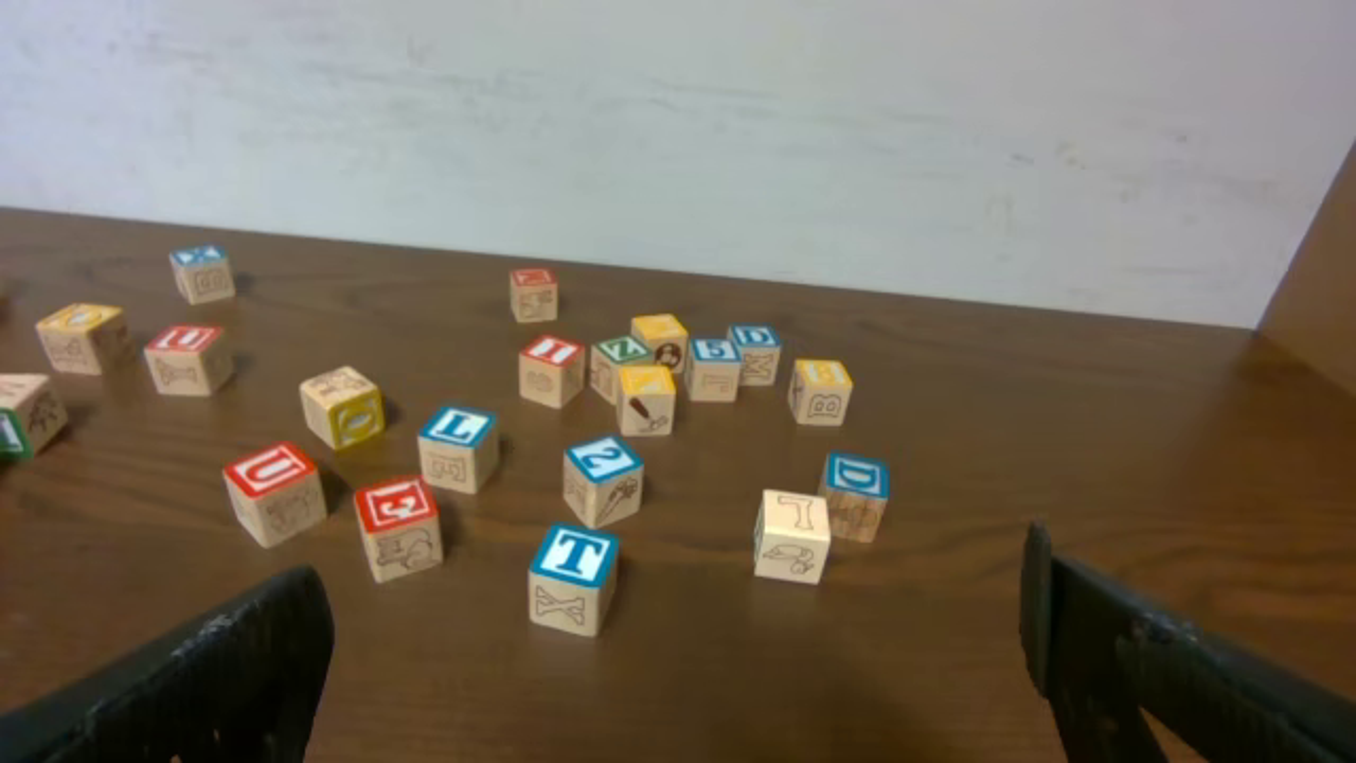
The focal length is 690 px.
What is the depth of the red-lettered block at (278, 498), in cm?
31.5
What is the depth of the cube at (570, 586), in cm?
27.9
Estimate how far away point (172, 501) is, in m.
0.326
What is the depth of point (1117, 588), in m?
0.082
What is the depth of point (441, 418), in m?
0.352
